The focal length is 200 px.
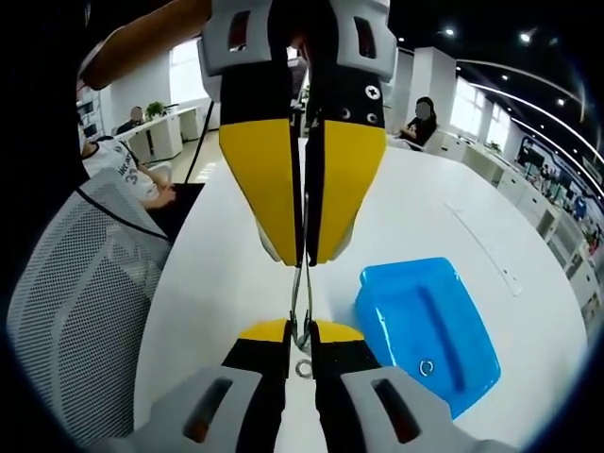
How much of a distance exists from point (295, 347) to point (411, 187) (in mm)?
462

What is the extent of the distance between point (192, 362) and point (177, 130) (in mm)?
3769

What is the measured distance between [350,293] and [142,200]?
85.2 centimetres

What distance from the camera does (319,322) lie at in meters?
0.098

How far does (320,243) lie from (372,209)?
1.046ft

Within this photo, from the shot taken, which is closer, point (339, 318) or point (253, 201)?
point (253, 201)

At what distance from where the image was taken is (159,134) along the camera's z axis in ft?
7.763

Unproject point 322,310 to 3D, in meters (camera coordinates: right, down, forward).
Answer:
(0.019, 0.086, 0.202)

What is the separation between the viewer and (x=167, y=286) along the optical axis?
0.203m

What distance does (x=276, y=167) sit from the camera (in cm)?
5.6

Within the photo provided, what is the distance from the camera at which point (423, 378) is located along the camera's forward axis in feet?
0.434

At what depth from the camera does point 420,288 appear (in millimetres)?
218

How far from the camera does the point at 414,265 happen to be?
0.619ft

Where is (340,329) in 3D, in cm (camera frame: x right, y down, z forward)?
(1.8, 4.9, 8.9)

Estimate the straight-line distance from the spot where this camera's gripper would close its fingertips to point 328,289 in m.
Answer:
0.102

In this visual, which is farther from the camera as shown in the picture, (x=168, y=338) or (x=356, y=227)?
(x=356, y=227)

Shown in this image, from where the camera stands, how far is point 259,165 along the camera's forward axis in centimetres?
5.5

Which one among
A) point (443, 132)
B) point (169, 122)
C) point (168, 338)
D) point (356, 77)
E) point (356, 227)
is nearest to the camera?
point (356, 77)

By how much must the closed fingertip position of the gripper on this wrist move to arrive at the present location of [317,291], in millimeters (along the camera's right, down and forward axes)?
(11, 7, 96)

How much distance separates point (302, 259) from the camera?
0.237ft

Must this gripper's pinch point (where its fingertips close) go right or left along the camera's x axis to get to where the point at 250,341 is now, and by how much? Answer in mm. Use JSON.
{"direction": "left", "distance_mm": 28}

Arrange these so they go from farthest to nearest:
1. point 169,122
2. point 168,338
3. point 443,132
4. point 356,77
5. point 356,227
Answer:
point 443,132, point 169,122, point 356,227, point 168,338, point 356,77

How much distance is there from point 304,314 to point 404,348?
0.115m

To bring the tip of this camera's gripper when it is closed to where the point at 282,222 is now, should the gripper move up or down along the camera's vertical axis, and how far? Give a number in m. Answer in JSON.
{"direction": "up", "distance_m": 0.064}

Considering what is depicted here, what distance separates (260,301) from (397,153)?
753 millimetres

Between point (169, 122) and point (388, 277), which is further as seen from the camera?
point (169, 122)

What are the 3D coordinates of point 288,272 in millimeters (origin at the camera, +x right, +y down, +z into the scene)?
(-19, 51, 241)
